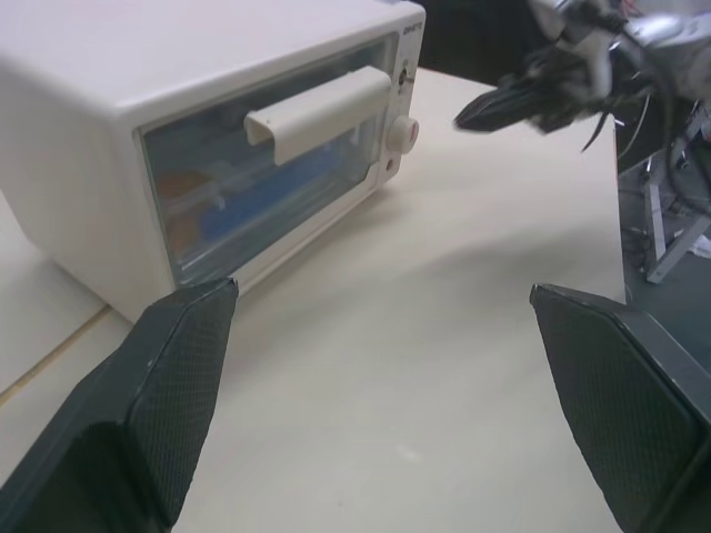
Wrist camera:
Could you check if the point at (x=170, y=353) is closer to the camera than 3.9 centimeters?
Nope
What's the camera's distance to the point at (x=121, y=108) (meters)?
Around 0.182 meters
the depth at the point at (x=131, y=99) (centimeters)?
Around 18.7 centimeters
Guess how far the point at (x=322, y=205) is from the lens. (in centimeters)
Around 36.1 centimeters
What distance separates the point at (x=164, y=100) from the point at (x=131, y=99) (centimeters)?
Around 1.4 centimeters
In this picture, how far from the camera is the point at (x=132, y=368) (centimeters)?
Around 6.2 centimeters
